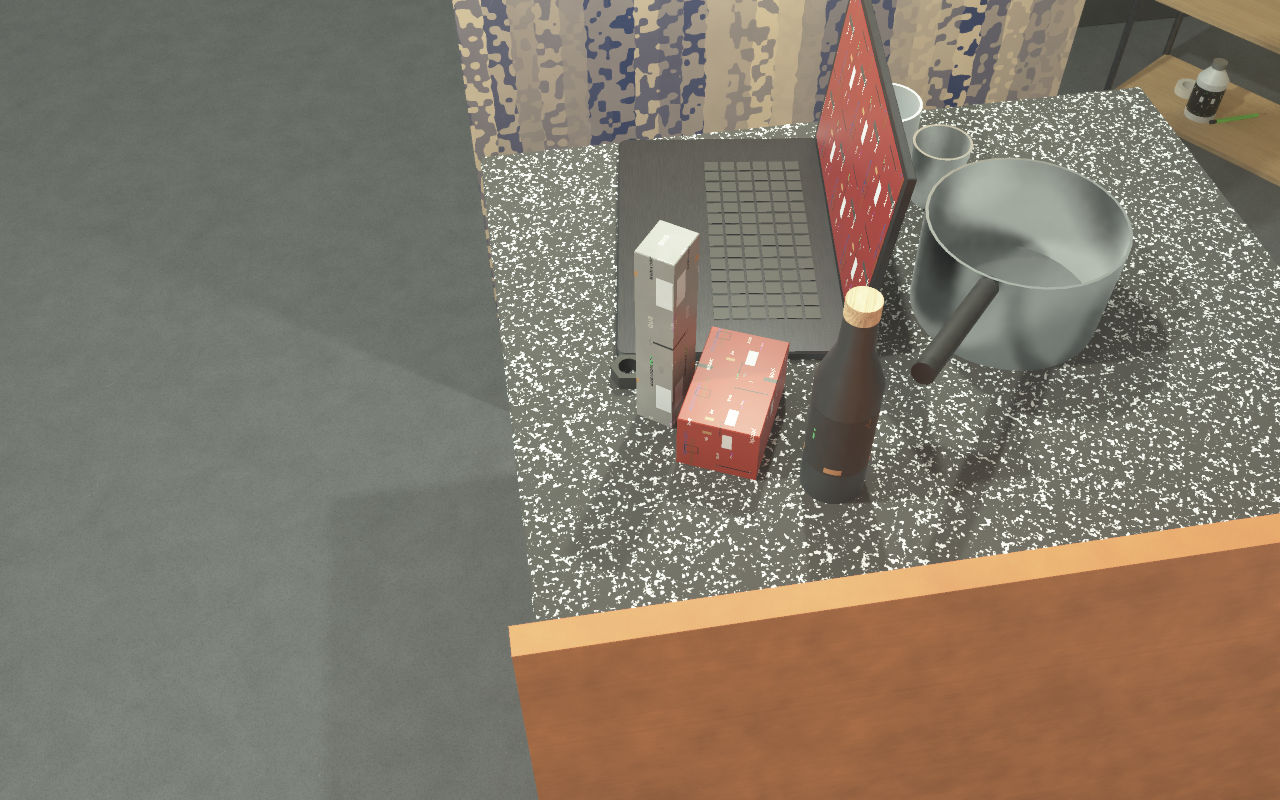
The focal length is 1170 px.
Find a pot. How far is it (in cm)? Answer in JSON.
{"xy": [1017, 245], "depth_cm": 129.7}
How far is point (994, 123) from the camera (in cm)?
145.4
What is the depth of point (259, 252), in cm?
237.2
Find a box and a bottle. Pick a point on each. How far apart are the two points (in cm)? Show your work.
Box: at (665, 320), depth: about 102.8 cm
Bottle: at (845, 404), depth: about 96.9 cm
Offset in the image plane: about 16.5 cm
Depth offset = 102.8 - 96.9 = 5.9 cm
Total distance = sqrt(offset in the image plane^2 + depth offset^2) = sqrt(16.5^2 + 5.9^2) = 17.5 cm
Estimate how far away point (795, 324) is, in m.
1.209
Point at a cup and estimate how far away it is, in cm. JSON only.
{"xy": [937, 147], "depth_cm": 133.9}
